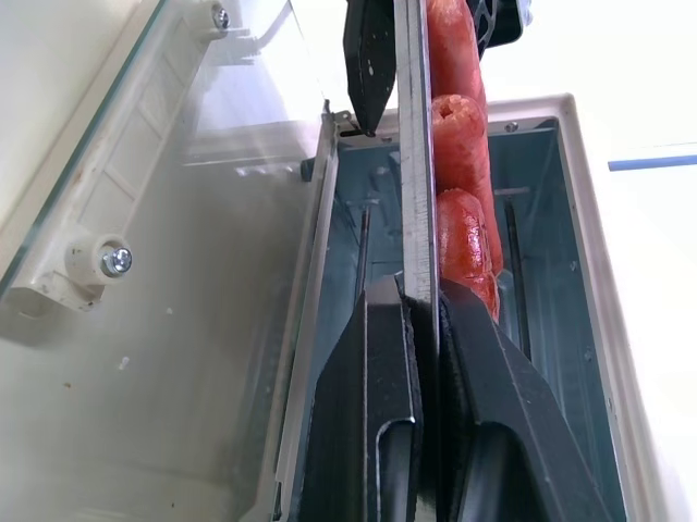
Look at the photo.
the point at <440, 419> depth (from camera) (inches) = 2.7
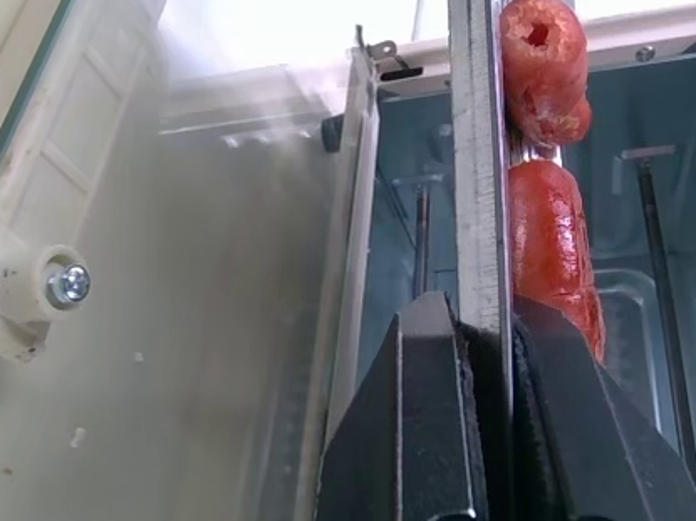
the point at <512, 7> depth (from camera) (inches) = 4.8
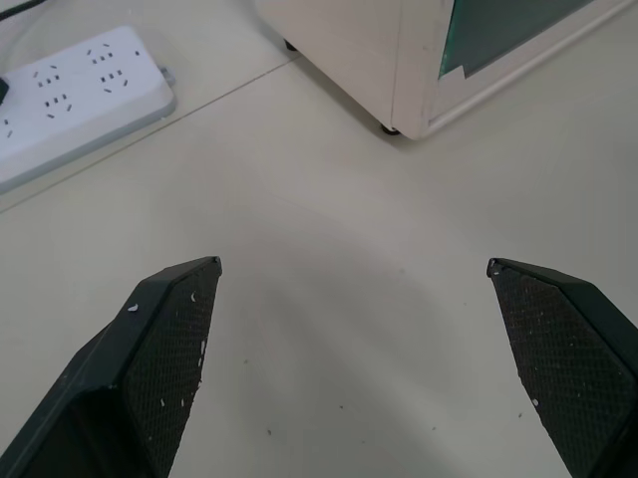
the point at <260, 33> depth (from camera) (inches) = 13.1
